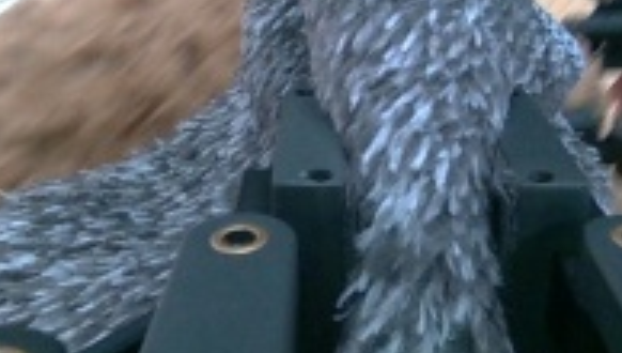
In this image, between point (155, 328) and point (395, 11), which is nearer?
point (155, 328)

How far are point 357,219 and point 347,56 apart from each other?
2.3cm

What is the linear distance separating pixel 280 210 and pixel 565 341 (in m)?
0.037

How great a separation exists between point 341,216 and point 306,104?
0.025 meters

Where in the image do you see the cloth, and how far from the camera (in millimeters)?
(405, 81), 91 millimeters

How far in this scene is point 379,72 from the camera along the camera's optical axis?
0.092 m

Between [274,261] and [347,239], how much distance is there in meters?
0.015

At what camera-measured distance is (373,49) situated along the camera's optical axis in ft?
0.306

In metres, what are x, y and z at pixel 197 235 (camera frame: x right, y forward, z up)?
(-0.012, 0.078, -0.006)

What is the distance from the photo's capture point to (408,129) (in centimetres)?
8.9

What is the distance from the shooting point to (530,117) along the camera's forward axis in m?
0.096

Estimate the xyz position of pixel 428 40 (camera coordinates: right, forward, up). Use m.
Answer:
(0.016, 0.092, 0.018)

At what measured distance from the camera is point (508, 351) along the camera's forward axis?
0.084m

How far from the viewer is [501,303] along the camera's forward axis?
0.085 m

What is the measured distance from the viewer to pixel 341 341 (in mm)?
85

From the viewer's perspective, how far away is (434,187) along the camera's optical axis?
8.6cm

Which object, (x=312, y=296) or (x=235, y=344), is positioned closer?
(x=235, y=344)
